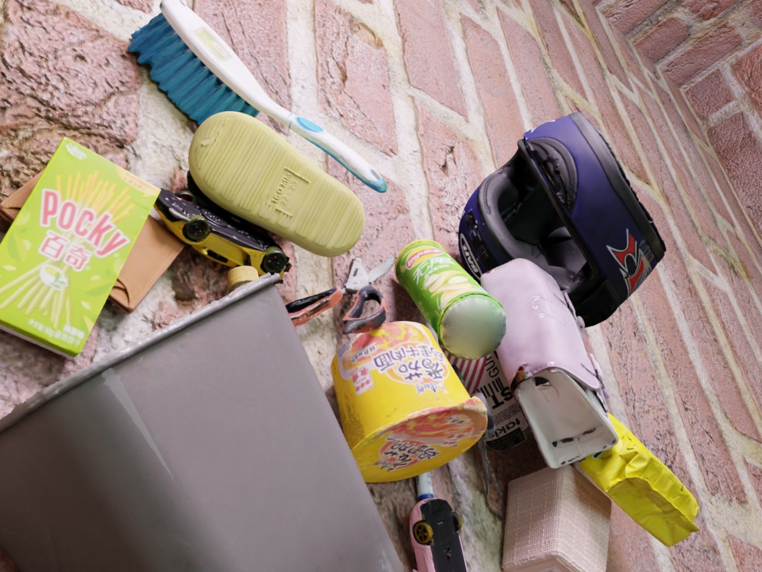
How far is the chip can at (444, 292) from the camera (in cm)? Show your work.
Opposite edges: (398, 254), (496, 349)
Actual size across the view: about 15.2 cm
Size in pixels = sqrt((496 - 398)^2 + (349 - 254)^2) = 136 px
Focal length: about 730 px
Depth = focal length * actual size / size in pixels = 730 * 15.2 / 136 = 81.6 cm
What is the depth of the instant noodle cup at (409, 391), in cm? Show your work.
Opposite edges: (374, 329), (435, 468)
Actual size across the view: about 14.6 cm
Size in pixels = sqrt((435 - 374)^2 + (468 - 329)^2) = 152 px
Depth = focal length * actual size / size in pixels = 730 * 14.6 / 152 = 70.1 cm
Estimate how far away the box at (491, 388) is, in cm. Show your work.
Opposite edges: (473, 359), (513, 446)
Actual size across the view: about 11.1 cm
Size in pixels = sqrt((513 - 473)^2 + (446 - 359)^2) = 96 px
Depth = focal length * actual size / size in pixels = 730 * 11.1 / 96 = 84.4 cm
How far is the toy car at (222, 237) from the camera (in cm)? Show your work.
Opposite edges: (156, 199), (286, 271)
Actual size across the view: about 14.3 cm
Size in pixels = sqrt((286 - 156)^2 + (271 - 199)^2) = 149 px
Depth = focal length * actual size / size in pixels = 730 * 14.3 / 149 = 70.1 cm
